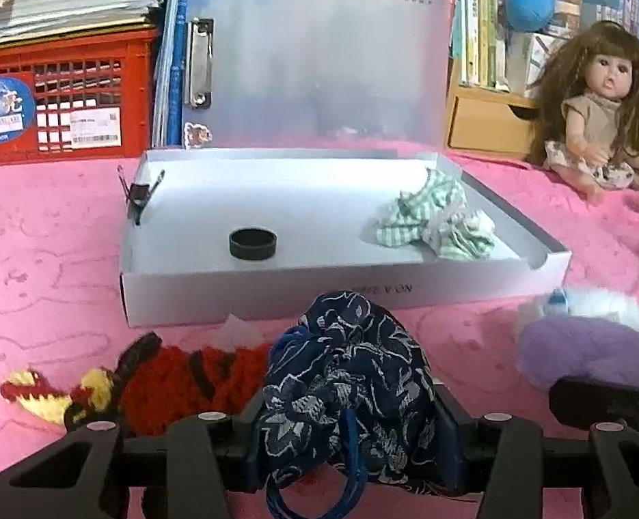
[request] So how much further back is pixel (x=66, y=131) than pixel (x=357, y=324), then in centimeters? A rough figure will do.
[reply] 37 centimetres
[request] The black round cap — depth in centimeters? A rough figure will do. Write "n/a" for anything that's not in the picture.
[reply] 37 centimetres
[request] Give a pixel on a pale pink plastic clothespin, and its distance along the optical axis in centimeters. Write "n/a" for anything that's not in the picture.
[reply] n/a
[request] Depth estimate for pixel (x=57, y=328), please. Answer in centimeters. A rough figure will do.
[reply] 27 centimetres
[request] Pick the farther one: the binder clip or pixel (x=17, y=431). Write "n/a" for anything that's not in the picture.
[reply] the binder clip
